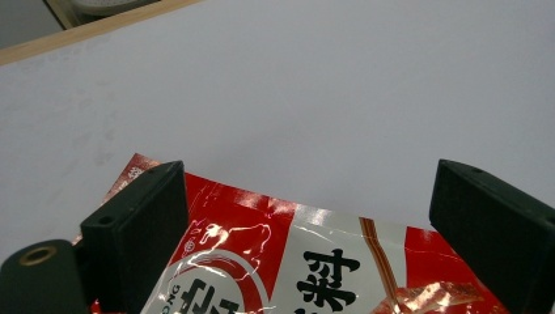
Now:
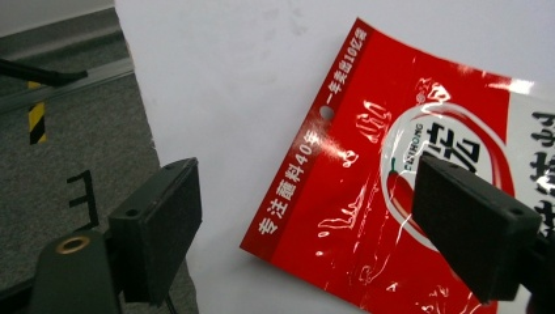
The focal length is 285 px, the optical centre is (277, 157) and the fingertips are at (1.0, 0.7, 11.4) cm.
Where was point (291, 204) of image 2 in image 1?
out of view
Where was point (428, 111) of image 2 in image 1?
[194, 263]
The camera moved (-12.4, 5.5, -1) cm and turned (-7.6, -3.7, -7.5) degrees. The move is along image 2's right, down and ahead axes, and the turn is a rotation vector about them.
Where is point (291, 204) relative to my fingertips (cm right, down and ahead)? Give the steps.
Same point in image 1: out of view, so can't triangulate
Estimated depth ≈ 13.7 cm
Right of the camera = (x − centre x) × depth ÷ focal length = (291 − 277) × 13.7 ÷ 285 = 0.7 cm
Down from the camera = (y − centre y) × depth ÷ focal length = (204 − 157) × 13.7 ÷ 285 = 2.3 cm
From the fingertips = (right, down, depth) − fingertips = (0.7, 2.3, 13.7) − (1.0, 0.7, 11.4) = (-0.3, 1.6, 2.3) cm
Between the fingers? no
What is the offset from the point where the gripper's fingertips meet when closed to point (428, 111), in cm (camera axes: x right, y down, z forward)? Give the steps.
Same point in image 1: (194, 263)
Lens distortion: small
With the camera's turn undone = (194, 263) rotated by (7.6, 3.7, 7.5) degrees = (206, 211)
Parallax in x = 206 − 428 = -222 px
Pixels from centre = 206 − 277 = -71 px
Depth = (focal length × move right − pixels from centre × move ahead) ÷ parallax = (285 × (-12.4) − (-71) × (-1)) ÷ (-222) = (-3534 − 71) ÷ (-222) = -3605 ÷ (-222) = 16.2 cm
Right of the camera = (x − centre x) × depth ÷ focal length = (428 − 277) × 16.2 ÷ 285 = 8.6 cm
Down from the camera = (y − centre y) × depth ÷ focal length = (111 − 157) × 16.2 ÷ 285 = -2.6 cm
From the fingertips = (right, down, depth) − fingertips = (8.6, -2.6, 16.2) − (1.0, 0.7, 11.4) = (7.6, -3.3, 4.8) cm
Between the fingers? no
